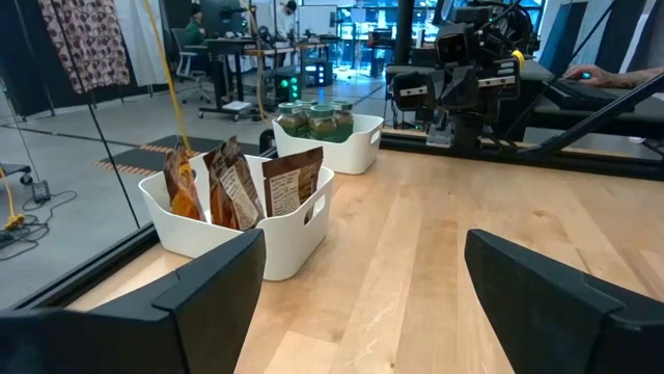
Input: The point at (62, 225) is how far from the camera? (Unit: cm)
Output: 204.0 centimeters
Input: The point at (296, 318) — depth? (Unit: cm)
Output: 30.3 centimeters
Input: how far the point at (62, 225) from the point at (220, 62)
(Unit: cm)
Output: 327.9 centimeters
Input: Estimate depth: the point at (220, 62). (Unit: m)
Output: 4.645 meters
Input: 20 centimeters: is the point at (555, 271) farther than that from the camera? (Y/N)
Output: N
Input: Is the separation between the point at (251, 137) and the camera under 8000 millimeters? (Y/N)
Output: Y
